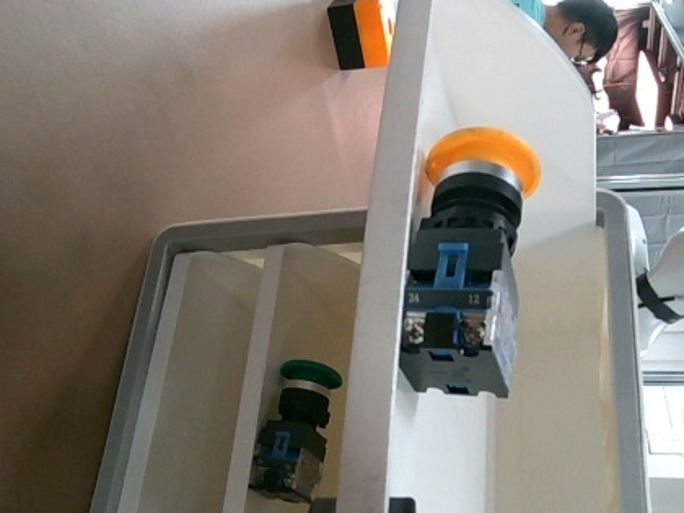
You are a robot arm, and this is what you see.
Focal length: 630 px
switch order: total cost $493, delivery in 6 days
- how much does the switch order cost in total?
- $493
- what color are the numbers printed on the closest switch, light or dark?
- the numbers on it are light colored.
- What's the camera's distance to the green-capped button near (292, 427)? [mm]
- 355 millimeters.
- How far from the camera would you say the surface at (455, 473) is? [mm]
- 267 millimeters.
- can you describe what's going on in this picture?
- two push-button switches, one with an orange cap and one with a green cap, sit in pale bins with gray rims on a brownish surface. a black and orange box is near the top, and a person with dark hair and glasses is in the upper right corner.
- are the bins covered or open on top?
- they're open on top, with no lids on.
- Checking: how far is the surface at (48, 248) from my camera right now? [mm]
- 335 millimeters.
